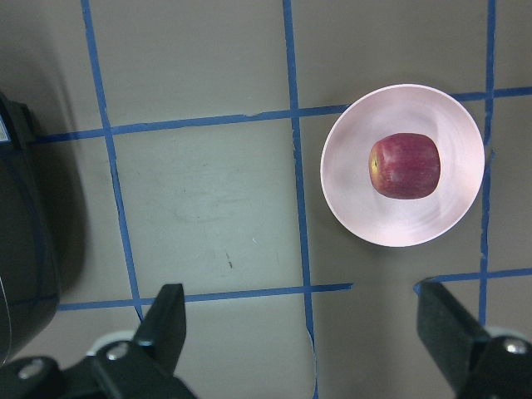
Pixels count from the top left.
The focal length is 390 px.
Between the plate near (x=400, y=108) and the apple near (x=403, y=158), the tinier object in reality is the apple.
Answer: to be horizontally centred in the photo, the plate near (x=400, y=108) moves left.
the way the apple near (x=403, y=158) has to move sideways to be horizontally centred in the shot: left.
